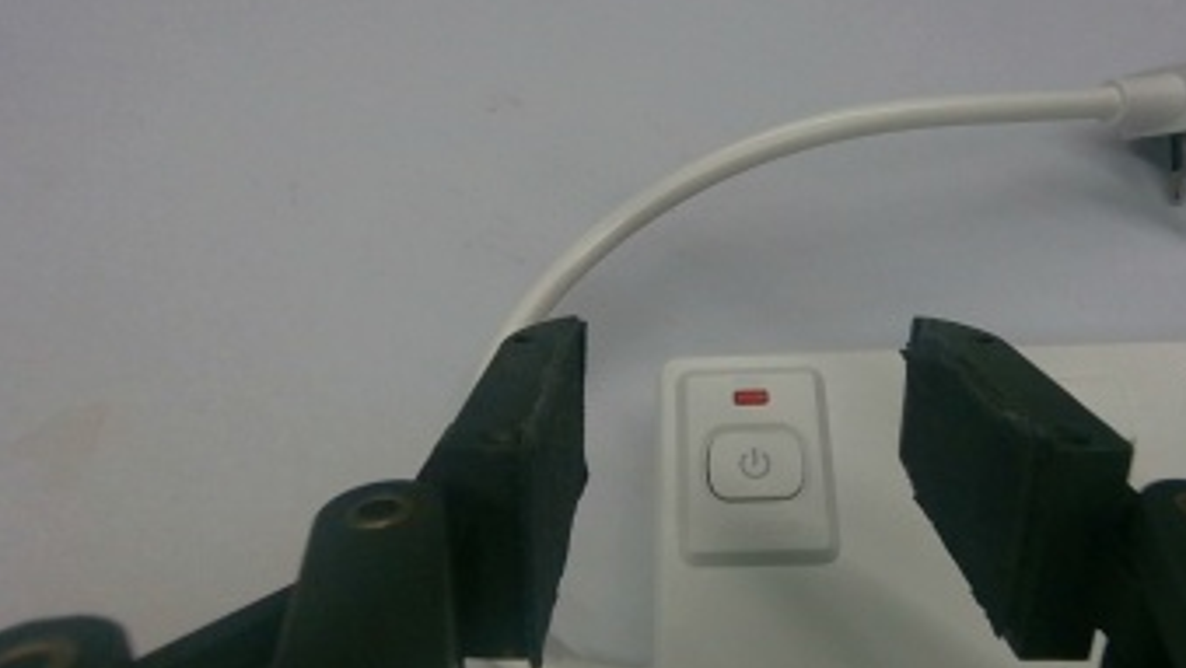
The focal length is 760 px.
how wide is the power button seen at [753, 452], more than 40 mm? Reply YES or NO. -> NO.
For this image, determine the depth of the power button seen at [753, 452]. -> 146 mm.
From where this photo was taken, how far away is the white power strip seen at [830, 652]? -> 132 mm.
